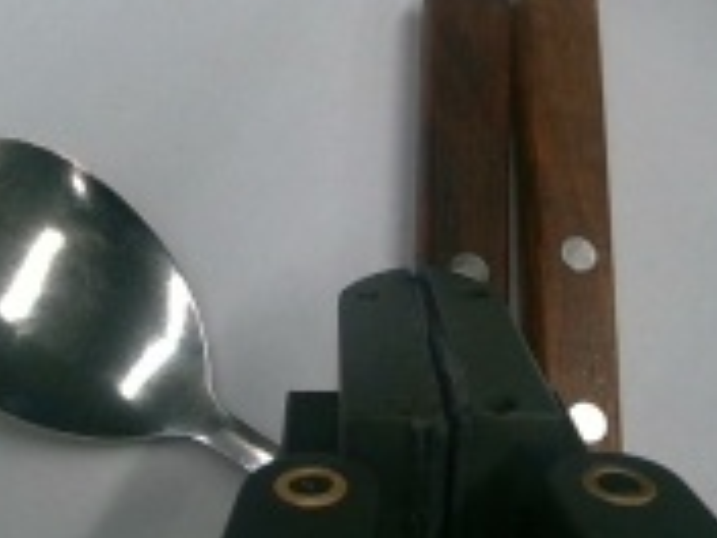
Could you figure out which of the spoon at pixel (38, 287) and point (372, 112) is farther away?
point (372, 112)

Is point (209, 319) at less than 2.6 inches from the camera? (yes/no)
no

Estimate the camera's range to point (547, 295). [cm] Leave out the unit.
13.6

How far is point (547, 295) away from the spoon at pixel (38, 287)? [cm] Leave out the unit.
7.4

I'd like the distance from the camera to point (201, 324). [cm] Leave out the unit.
13.2

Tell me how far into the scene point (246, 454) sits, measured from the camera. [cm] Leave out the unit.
12.6

